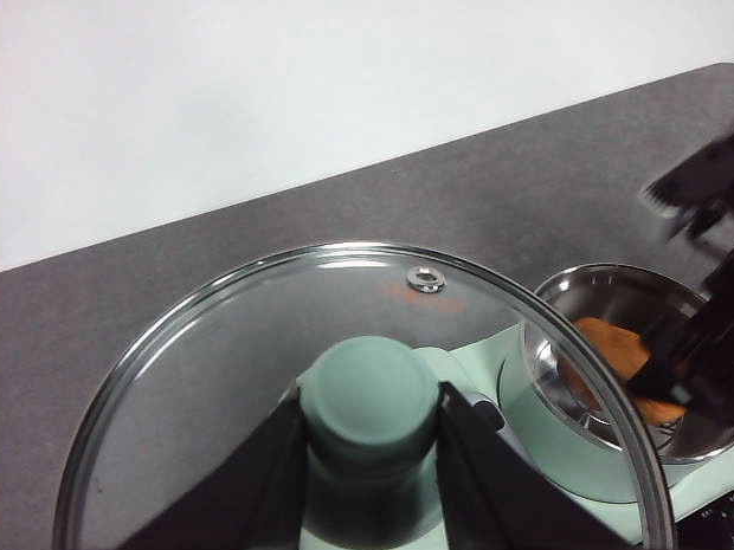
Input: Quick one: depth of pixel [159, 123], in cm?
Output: roughly 54.9 cm
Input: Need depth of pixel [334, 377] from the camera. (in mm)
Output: roughly 111 mm
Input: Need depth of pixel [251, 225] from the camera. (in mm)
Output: roughly 644 mm
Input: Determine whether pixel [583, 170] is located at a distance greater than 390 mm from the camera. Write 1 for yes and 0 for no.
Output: 1
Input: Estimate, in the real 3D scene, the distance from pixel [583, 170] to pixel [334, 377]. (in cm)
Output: roughly 67.9 cm
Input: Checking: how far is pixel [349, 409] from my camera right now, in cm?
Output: roughly 10.6 cm
